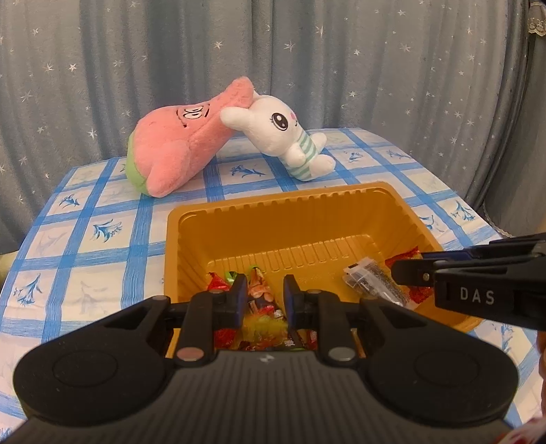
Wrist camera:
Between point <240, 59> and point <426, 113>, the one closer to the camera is point <240, 59>.
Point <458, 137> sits 0.838m from the camera.
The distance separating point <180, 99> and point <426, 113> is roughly 0.871m.
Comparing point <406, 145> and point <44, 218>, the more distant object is point <406, 145>.
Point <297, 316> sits 0.097m from the camera.
